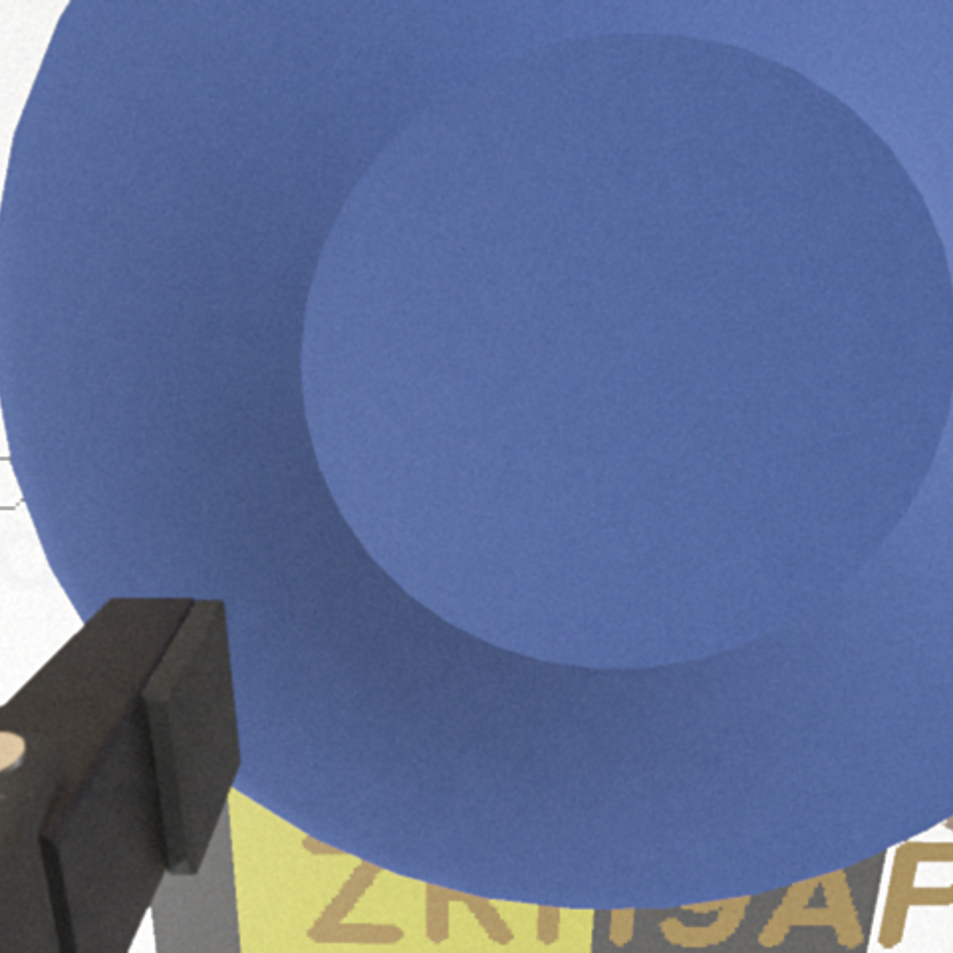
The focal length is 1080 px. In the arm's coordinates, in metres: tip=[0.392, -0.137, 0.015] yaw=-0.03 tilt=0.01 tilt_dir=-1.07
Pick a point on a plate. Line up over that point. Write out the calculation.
Plate: pixel (606, 402)
Where the gripper would land: (596, 441)
Gap right in the picture ≈ 0.002 m
Gap up in the picture ≈ 0.006 m
Picture right, in the arm's axes = (cos(yaw), sin(yaw)) = (cos(-0.03), sin(-0.03)) = (1.000, -0.030)
Picture up, in the arm's axes = (-sin(yaw), cos(yaw)) = (0.030, 1.000)
Move = gap right × picture right + gap up × picture up = 0.002 × (1.000, -0.030) + 0.006 × (0.030, 1.000) = (0.002, 0.006) m
Goal = tip + move = (0.392, -0.137) + (0.002, 0.006) = (0.394, -0.131) m
Distance to move = √(0.002² + 0.006²) = 0.006 m
Lined up before the move (within 0.02 m)? 0.006 < 0.02, so yes
